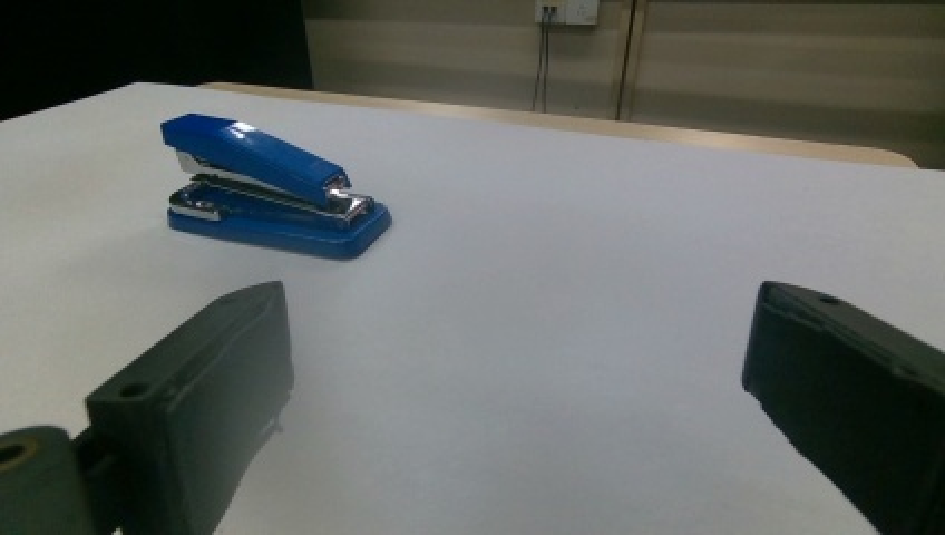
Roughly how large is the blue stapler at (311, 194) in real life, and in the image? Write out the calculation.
Actual span ≈ 12.0 cm
Edge pixels: (189, 172), (384, 207)
Span in the image = √((384 - 189)² + (207 - 172)²) = 198 px
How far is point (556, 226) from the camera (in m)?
0.276
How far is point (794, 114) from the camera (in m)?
1.274
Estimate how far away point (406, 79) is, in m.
1.559
